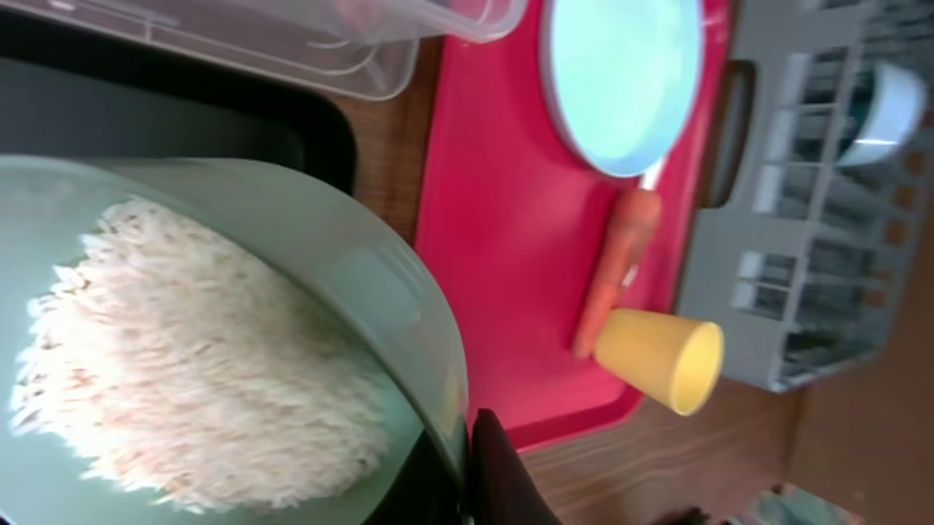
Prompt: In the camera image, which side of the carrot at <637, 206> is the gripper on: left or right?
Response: left

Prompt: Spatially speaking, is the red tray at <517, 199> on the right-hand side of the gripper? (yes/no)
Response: Yes

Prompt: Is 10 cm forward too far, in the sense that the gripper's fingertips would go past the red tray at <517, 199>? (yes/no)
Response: No

